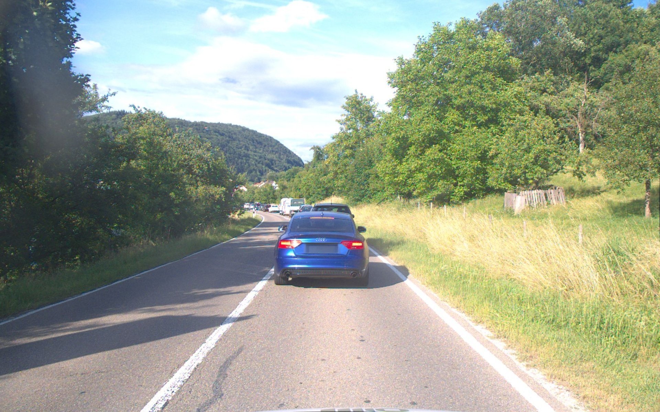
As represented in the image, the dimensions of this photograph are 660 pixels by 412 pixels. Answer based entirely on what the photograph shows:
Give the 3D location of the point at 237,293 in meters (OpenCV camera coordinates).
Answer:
(-1.69, 1.49, 9.54)

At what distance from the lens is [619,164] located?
19.8 meters

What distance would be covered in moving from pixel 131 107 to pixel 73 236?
2407cm

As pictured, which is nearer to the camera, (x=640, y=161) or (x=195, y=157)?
(x=640, y=161)

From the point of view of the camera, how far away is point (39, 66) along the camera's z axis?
8.90 metres

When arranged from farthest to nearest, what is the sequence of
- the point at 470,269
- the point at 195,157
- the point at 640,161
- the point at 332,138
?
1. the point at 332,138
2. the point at 195,157
3. the point at 640,161
4. the point at 470,269

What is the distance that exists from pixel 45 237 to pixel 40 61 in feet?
16.5

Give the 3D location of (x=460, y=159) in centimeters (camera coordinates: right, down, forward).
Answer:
(774, -258, 3447)

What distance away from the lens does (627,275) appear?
8355 mm

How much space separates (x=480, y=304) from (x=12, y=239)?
10.2 meters

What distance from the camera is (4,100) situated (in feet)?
28.4

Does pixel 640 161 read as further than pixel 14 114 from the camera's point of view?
Yes

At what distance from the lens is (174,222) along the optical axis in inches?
939

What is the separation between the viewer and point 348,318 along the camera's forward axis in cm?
746

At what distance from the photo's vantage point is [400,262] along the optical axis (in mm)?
15278

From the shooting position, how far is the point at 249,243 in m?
22.8

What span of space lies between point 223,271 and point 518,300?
22.3 ft

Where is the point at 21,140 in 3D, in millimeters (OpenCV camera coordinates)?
(-5151, -969, 9105)

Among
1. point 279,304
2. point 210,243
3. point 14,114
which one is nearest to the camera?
point 279,304

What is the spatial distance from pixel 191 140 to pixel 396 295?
27.6m

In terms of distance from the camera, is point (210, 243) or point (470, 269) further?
point (210, 243)

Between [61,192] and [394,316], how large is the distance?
11.3 metres

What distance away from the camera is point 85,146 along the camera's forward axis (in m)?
13.7
